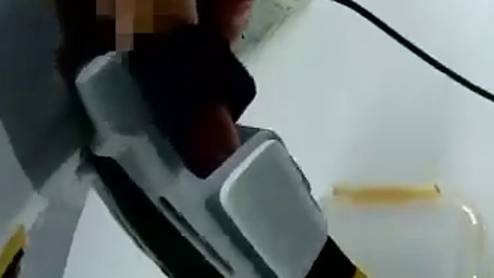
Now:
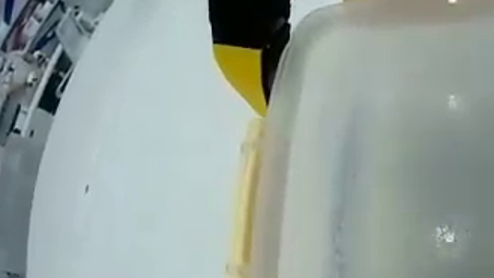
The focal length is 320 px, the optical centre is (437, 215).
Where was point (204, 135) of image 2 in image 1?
out of view
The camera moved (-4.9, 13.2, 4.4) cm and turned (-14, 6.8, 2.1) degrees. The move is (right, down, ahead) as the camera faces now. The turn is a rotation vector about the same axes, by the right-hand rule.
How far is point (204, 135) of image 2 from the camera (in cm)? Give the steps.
In image 1: out of view, so can't triangulate
Estimated depth ≈ 18.2 cm
